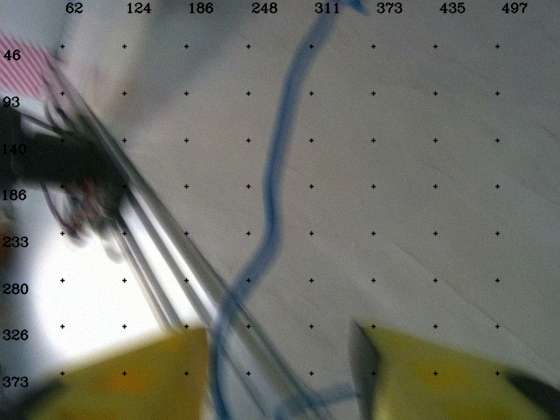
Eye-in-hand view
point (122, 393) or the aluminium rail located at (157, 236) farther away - The aluminium rail located at (157, 236)
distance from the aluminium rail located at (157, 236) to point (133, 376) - 24 centimeters
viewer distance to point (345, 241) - 18 centimeters
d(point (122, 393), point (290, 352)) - 14 centimeters
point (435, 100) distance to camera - 15 centimeters
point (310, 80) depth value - 20 centimeters
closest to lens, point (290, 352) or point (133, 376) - Point (133, 376)
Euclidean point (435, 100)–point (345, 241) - 8 centimeters
